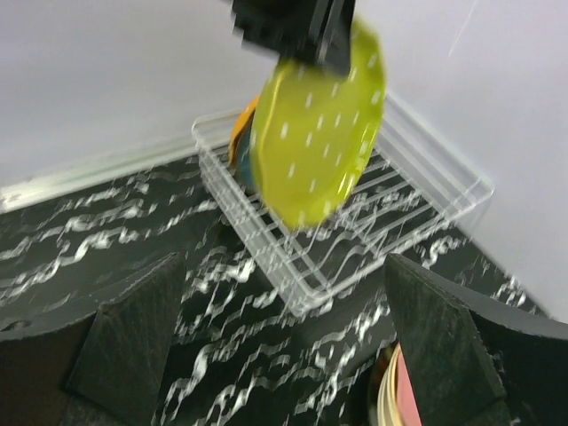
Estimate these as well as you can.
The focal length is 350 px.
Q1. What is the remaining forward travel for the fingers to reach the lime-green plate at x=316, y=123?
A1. Approximately 7.3 inches.

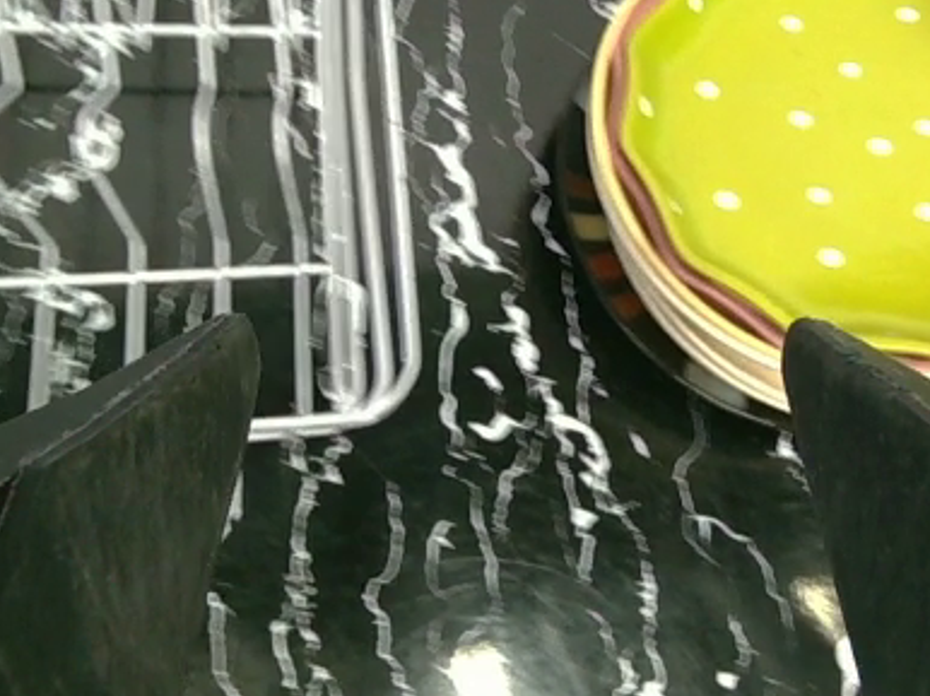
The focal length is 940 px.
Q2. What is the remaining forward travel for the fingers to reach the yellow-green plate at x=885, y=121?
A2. Approximately 7.5 inches.

